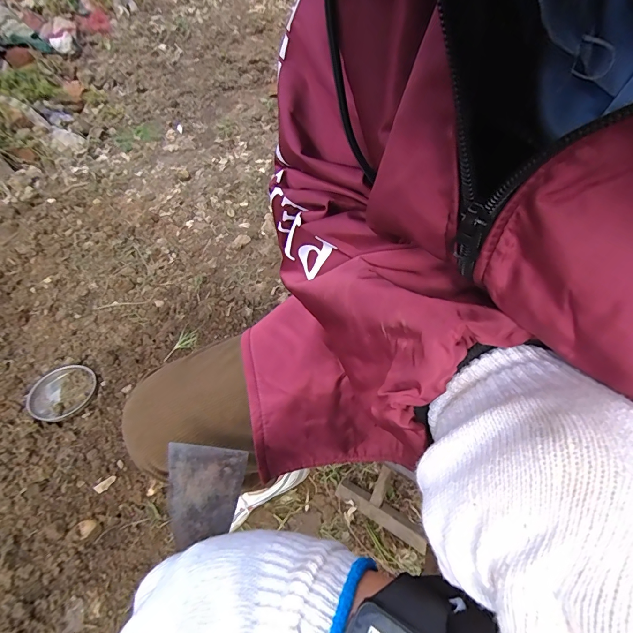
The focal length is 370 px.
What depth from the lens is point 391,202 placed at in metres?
0.156

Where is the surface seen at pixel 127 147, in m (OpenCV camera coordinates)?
(-0.782, -0.700, 1.546)

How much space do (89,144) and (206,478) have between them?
1.733 meters

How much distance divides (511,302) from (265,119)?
1.653 metres

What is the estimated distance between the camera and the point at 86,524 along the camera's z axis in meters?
0.712

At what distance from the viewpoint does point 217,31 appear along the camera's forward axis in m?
2.143

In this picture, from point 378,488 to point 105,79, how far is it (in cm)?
242.1

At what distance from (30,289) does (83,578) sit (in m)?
0.804

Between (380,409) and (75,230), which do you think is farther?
(75,230)

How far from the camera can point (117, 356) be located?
0.920 m

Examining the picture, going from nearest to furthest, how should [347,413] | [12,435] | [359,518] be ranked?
1. [347,413]
2. [359,518]
3. [12,435]

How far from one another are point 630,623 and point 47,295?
1287mm

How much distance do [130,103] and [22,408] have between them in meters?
1.568

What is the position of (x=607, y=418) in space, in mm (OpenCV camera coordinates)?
(90, 31, 115)

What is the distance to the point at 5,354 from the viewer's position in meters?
0.949

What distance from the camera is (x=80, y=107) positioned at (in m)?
1.773

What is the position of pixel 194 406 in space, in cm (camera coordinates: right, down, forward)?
(-10.6, 7.9, 32.5)

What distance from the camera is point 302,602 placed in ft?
0.523

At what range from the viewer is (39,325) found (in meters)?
1.005

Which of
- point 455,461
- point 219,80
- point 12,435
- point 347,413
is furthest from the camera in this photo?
point 219,80

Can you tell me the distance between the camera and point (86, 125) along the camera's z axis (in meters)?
1.634

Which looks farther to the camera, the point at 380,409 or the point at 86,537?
the point at 86,537

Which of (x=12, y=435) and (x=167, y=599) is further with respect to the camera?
(x=12, y=435)
